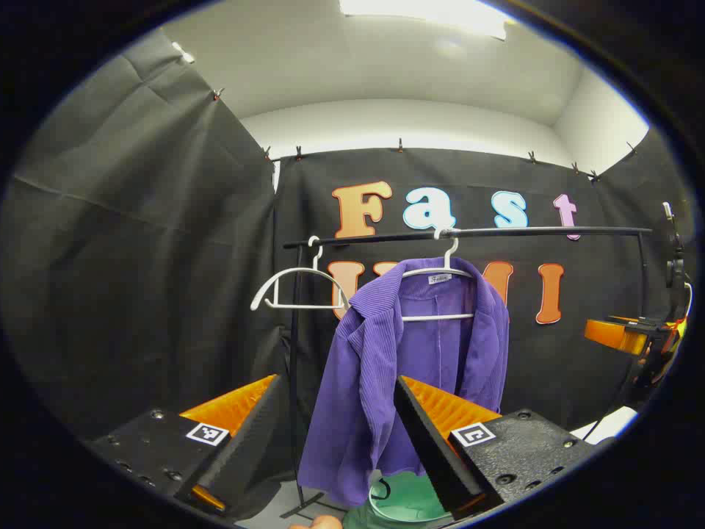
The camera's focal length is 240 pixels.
Question: distance from the purple jacket seen at x=388, y=368 to the spot at x=425, y=162? In centimetres, please. Just the number.
Answer: 113.8

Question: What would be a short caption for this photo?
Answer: Robot gripper facing a clothes rack

Question: Which is nearest the camera out of the spot at x=347, y=234 and the purple jacket seen at x=388, y=368?
Answer: purple jacket seen at x=388, y=368

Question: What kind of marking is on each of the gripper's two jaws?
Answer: Each jaw has a square black-and-white marker, like a fiducial tag.

Question: Tell me the distance from the viewpoint to the spot at x=168, y=279. In centimetres, please. Just the number.
Answer: 47.7

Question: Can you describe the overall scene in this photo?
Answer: A wide-angle view past two black and orange gripper jaws shows a purple jacket hanging on a black clothes rack beside an empty white hanger. Black fabric covers the walls behind, with colorful cut-out letters attached, including the word "Fast". A green container sits below the jacket, and another orange gripper is visible on the right.

Question: From where this photo was taken, how far away is the spot at x=425, y=162? In centimetres, please. Just the number.
Answer: 107.1

